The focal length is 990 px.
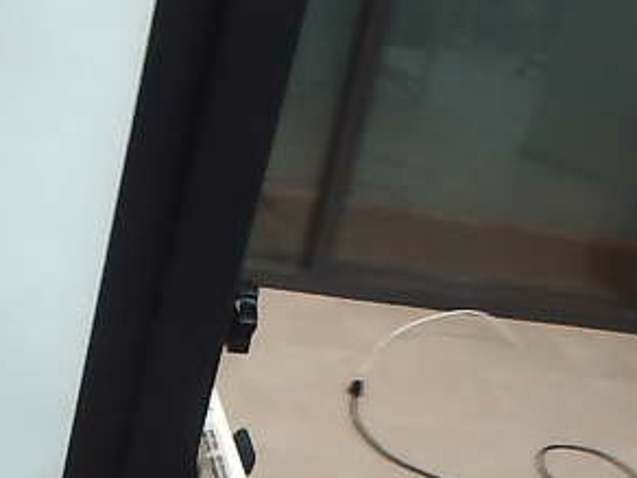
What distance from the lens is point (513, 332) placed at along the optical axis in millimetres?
2740

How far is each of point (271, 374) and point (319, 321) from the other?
350 millimetres

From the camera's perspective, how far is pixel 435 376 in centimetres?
234.9

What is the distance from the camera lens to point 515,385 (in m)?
2.421

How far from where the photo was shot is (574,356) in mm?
2676

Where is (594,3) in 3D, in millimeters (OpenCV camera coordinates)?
(685, -585, 2467)

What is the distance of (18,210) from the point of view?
10.55 inches

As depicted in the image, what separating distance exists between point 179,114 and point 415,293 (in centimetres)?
243.9

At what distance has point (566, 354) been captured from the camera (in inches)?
105.48

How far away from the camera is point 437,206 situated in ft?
8.532

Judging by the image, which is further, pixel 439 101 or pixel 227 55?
pixel 439 101

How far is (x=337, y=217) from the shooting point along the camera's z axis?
8.261ft

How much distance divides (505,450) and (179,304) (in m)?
1.923

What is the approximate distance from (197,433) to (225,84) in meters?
0.105

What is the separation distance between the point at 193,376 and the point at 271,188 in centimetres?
218.4

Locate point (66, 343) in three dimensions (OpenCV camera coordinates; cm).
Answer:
(-7.3, 3.0, 28.7)

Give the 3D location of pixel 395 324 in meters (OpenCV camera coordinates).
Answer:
(0.203, 0.223, 2.592)

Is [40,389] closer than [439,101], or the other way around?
[40,389]

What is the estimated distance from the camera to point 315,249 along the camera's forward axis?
100.01 inches

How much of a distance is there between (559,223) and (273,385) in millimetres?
1020

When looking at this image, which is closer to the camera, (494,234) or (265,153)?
(265,153)
